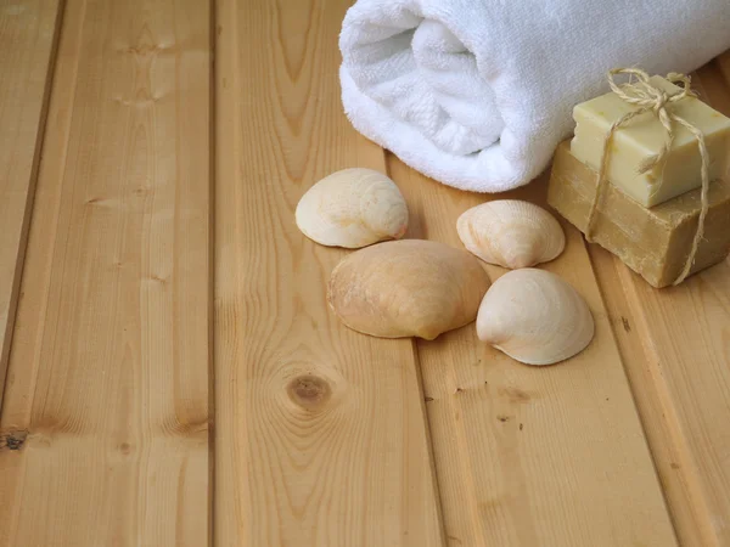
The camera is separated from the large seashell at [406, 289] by 650mm.
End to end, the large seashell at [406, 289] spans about 73mm.
